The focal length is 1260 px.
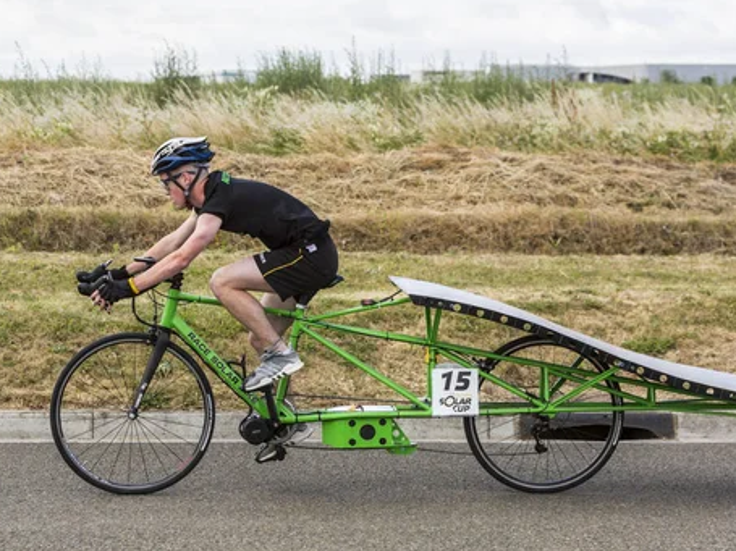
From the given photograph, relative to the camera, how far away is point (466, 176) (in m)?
17.5

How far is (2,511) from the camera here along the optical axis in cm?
641

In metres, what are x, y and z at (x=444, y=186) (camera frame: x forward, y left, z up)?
(17.18, -1.03, 1.21)

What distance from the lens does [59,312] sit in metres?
10.3

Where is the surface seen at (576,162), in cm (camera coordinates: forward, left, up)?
(1839, -302, 164)

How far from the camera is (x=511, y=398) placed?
22.9 feet

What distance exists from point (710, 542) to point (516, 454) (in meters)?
1.30

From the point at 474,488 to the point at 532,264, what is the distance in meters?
7.15

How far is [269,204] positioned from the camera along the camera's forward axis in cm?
680

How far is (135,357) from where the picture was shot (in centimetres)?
705

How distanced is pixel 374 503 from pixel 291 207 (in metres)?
1.65

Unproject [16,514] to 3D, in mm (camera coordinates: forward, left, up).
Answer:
(6355, 1777, -1212)

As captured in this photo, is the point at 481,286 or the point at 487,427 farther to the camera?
the point at 481,286

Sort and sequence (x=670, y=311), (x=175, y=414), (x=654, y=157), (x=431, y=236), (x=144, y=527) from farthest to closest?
(x=654, y=157)
(x=431, y=236)
(x=670, y=311)
(x=175, y=414)
(x=144, y=527)

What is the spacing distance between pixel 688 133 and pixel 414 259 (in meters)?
7.87

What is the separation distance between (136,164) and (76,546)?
477 inches

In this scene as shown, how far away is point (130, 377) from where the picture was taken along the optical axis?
23.6ft

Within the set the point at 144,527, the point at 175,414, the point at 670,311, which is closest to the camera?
the point at 144,527

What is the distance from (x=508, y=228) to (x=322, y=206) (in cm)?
251

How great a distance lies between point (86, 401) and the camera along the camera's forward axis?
7.25 m

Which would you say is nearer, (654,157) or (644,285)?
(644,285)

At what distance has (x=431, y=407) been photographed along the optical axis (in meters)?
6.83

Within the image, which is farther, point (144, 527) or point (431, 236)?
point (431, 236)
